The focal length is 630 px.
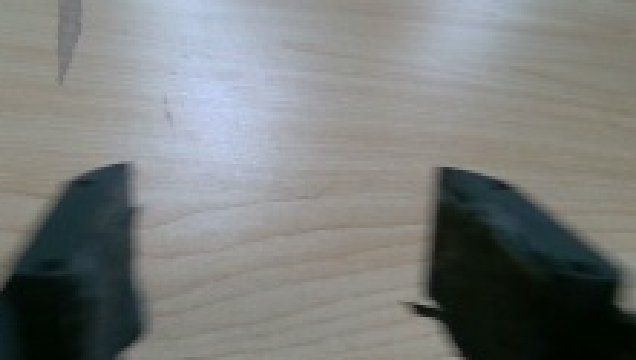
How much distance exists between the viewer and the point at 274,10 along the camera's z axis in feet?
0.952

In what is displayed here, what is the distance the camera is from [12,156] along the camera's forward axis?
0.550 feet

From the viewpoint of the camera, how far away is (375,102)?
0.252m

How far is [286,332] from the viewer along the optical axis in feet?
0.504

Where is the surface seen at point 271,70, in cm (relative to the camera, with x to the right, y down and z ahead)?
(-1.9, -4.3, 24.8)

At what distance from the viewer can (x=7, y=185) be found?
0.159 meters

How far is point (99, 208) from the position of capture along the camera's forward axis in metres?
0.085

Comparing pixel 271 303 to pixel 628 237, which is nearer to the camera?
pixel 271 303

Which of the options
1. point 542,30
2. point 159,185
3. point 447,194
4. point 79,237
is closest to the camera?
point 79,237

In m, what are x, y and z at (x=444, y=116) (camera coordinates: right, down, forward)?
(0.049, -0.025, 0.260)

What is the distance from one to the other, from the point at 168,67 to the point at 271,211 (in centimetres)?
7.8

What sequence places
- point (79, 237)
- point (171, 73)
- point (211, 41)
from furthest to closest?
point (211, 41) > point (171, 73) > point (79, 237)

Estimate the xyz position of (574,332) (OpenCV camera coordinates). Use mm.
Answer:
(29, 18, 77)

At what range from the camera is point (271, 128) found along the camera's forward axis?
0.218 meters

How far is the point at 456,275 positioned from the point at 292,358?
6.5cm

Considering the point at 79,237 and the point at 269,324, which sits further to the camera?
the point at 269,324

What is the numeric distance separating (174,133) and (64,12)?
0.080 m

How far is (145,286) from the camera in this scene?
0.150m

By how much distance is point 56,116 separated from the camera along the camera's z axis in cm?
18.7

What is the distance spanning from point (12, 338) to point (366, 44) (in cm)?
24.3

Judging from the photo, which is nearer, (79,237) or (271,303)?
(79,237)

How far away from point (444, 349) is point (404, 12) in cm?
20.7

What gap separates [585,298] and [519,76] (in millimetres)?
252
